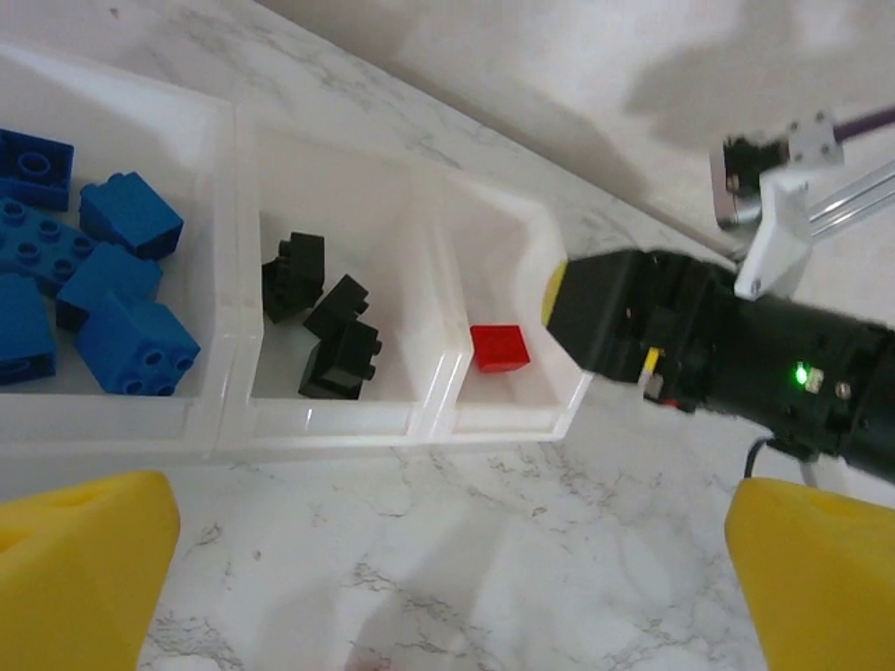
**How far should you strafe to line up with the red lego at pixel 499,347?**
right 34 mm

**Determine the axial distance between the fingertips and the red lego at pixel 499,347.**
284 mm

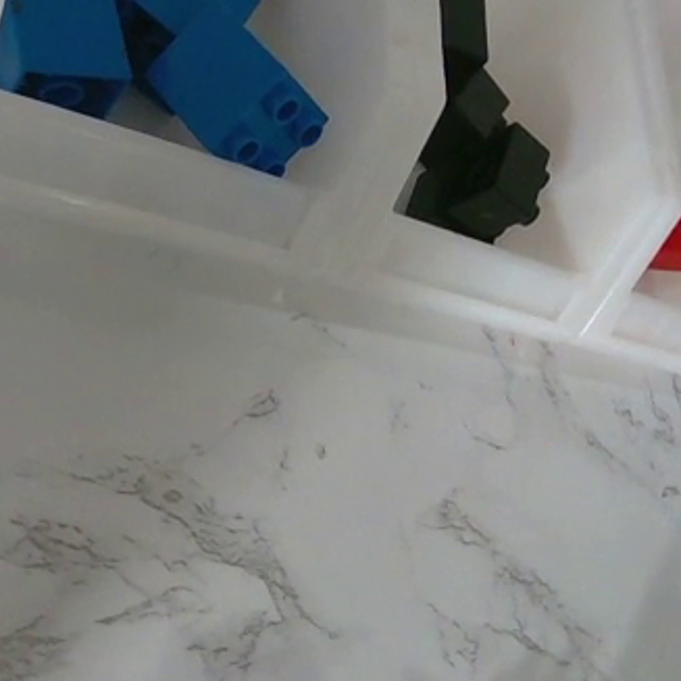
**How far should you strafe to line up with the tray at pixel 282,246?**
left 15 mm

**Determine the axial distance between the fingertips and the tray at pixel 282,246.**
164 mm

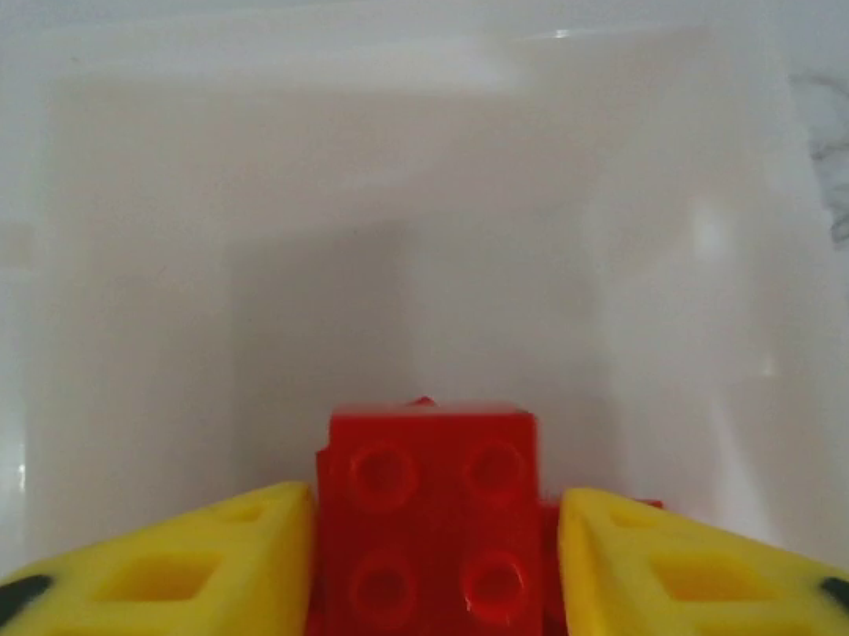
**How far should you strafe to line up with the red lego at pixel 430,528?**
left 1 mm

